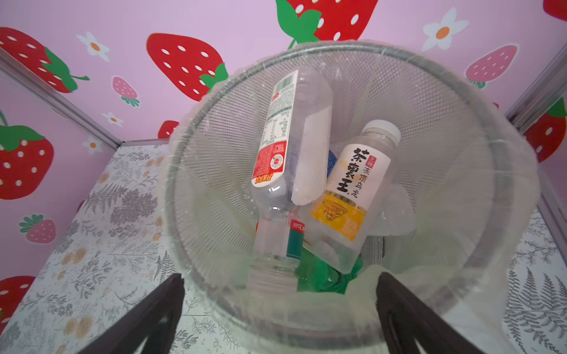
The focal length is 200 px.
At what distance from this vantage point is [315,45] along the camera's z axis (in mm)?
228

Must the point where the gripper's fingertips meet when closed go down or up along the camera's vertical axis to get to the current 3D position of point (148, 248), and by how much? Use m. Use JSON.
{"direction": "down", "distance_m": 0.125}

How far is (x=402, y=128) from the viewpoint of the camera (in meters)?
0.223

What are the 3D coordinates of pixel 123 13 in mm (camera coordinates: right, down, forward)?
(-314, -297, 397)

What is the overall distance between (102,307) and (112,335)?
22.29 inches

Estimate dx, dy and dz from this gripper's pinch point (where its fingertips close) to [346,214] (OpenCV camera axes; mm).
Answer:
(62, -14, 86)

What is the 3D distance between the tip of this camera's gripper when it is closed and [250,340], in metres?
0.037

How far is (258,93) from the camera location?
255mm

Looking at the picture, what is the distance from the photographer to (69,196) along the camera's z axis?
2.126 feet

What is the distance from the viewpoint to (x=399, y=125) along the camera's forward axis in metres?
0.225

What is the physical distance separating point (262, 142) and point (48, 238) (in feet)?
2.685

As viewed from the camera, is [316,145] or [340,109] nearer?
[316,145]

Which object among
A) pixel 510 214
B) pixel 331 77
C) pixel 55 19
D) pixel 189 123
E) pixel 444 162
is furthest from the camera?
pixel 55 19

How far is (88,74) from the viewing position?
533 millimetres

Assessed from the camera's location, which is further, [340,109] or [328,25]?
[328,25]

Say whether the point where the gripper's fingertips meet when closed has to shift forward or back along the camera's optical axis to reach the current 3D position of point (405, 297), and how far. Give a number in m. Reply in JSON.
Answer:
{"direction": "back", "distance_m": 0.019}

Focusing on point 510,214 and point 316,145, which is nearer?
point 510,214

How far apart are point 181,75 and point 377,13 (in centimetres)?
44.1

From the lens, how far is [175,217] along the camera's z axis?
0.160 m

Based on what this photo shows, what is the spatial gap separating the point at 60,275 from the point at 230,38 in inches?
27.48

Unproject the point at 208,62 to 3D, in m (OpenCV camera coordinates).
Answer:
(-0.164, -0.235, 0.455)

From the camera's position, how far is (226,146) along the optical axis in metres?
0.258

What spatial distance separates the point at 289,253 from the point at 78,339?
1.872 ft

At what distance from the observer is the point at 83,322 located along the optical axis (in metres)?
0.435

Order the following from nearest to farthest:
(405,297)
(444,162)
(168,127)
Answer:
(405,297), (444,162), (168,127)

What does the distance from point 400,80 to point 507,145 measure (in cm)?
10.7

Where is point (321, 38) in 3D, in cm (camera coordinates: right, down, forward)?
(7.8, -23.8, 37.7)
